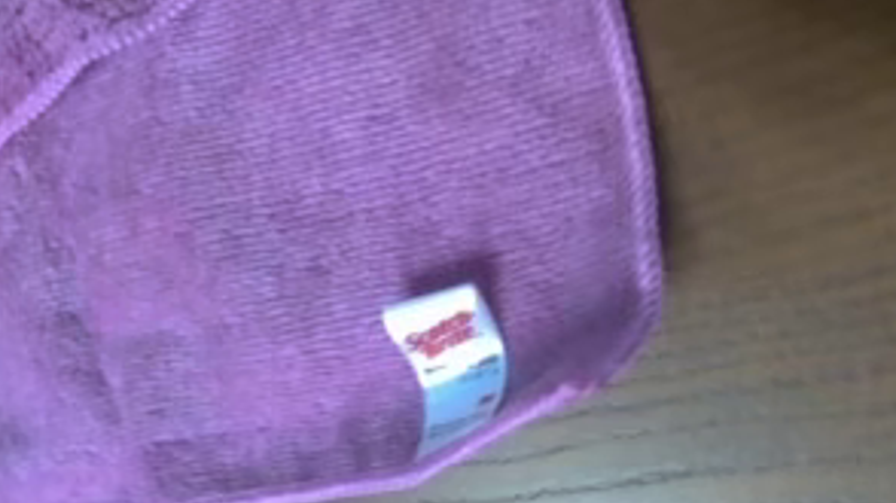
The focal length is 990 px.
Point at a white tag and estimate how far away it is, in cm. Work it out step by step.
Location: (443, 327)
Endpoints: (433, 293), (469, 431)
Size in pixels = sqrt((469 - 433)^2 + (431 - 293)^2) = 143 px
Actual size: about 3.1 cm
Distance from the camera = focal length * actual size / size in pixels = 990 * 3.1 / 143 = 21.5 cm
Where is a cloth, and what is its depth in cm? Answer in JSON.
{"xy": [77, 83], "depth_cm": 23.6}
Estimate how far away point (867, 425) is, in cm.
18.7
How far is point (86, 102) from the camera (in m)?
0.236
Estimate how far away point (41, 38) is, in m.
0.232
